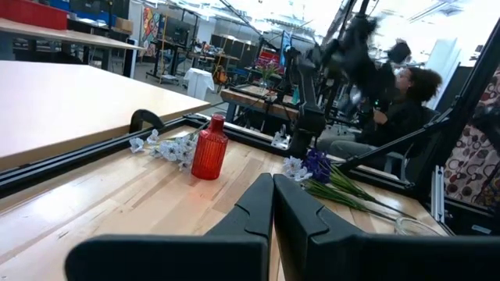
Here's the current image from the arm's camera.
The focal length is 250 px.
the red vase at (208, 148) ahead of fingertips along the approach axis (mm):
360
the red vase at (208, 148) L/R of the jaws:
left
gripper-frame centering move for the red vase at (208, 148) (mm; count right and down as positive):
[-94, 123]
